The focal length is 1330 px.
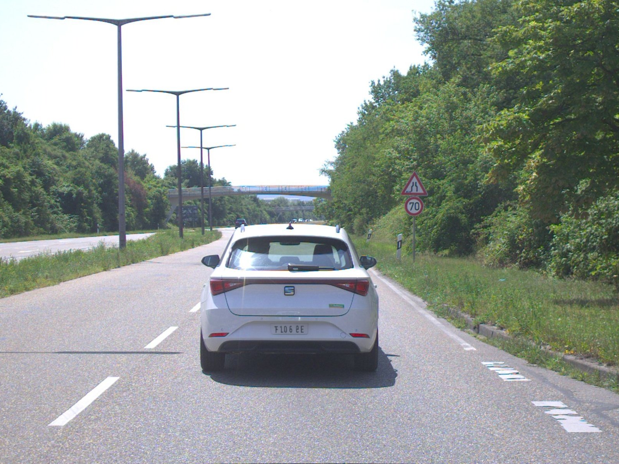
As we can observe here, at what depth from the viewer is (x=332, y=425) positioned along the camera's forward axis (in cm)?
980

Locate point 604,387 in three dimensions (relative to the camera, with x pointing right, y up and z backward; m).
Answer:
(2.66, -1.39, -11.98)

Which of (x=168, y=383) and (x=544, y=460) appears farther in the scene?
(x=168, y=383)

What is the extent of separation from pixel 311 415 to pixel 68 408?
1.95m

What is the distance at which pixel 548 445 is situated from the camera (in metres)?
9.03

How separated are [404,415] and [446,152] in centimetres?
4258

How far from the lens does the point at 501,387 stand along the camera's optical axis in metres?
12.1

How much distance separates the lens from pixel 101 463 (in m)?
8.27

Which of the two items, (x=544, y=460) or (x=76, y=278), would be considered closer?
(x=544, y=460)

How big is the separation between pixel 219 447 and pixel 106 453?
0.77 m

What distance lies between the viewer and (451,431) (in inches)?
383

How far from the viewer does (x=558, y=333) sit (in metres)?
14.7

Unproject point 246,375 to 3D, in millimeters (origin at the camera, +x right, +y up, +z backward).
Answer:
(-560, -1269, -11834)

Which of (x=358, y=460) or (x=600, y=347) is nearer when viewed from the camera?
(x=358, y=460)

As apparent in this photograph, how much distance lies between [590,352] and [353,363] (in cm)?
259

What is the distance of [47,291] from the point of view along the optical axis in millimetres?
27110

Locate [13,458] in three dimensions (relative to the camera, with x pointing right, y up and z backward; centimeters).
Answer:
(-187, -142, -838)

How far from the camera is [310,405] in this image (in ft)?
35.7

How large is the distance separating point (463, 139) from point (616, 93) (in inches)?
1136

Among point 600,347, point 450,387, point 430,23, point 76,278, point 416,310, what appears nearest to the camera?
point 450,387

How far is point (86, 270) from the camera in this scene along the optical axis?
111 ft

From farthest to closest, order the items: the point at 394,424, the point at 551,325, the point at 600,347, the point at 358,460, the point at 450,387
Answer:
the point at 551,325 > the point at 600,347 > the point at 450,387 > the point at 394,424 > the point at 358,460

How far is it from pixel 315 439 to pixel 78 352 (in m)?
6.58
